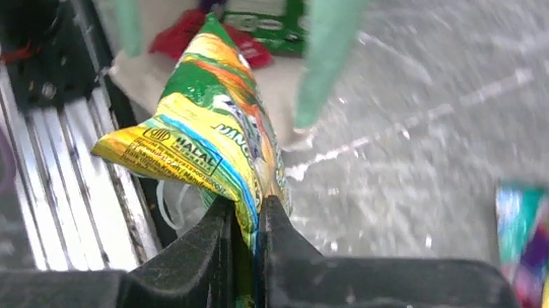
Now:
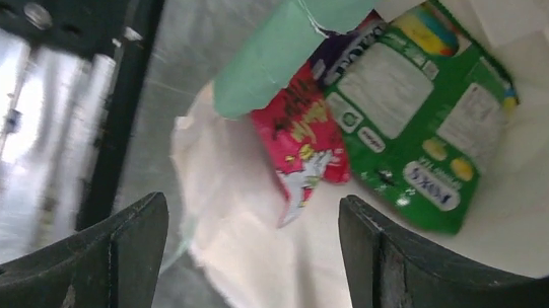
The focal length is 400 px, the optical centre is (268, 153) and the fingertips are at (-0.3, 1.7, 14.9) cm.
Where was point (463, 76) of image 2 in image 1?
out of view
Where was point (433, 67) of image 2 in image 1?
out of view
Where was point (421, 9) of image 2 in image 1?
out of view
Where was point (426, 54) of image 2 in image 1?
out of view
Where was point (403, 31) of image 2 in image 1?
out of view
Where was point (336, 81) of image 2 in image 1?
[224, 8]
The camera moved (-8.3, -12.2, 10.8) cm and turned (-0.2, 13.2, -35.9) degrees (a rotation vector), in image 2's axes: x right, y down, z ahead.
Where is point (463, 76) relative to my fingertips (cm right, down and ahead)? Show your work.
Same point in image 1: out of view, so can't triangulate
Depth by eye ≈ 31.1 cm
Right of the camera = (x - centre x) * depth / focal length = (463 - 268) * 31.1 / 400 = 15.2 cm
Down from the camera = (y - centre y) * depth / focal length = (76 - 153) * 31.1 / 400 = -6.0 cm
From the fingertips = (right, down, depth) - fingertips = (15.2, -6.0, 31.1) - (-0.3, 1.7, 14.9) = (15.5, -7.7, 16.2) cm
Between the fingers? no
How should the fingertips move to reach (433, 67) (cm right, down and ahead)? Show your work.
Same point in image 1: out of view, so can't triangulate
Depth by eye ≈ 30.7 cm
Right of the camera = (x - centre x) * depth / focal length = (433 - 268) * 30.7 / 400 = 12.7 cm
Down from the camera = (y - centre y) * depth / focal length = (67 - 153) * 30.7 / 400 = -6.6 cm
From the fingertips = (right, down, depth) - fingertips = (12.7, -6.6, 30.7) - (-0.3, 1.7, 14.9) = (13.0, -8.3, 15.8) cm
Between the fingers? no
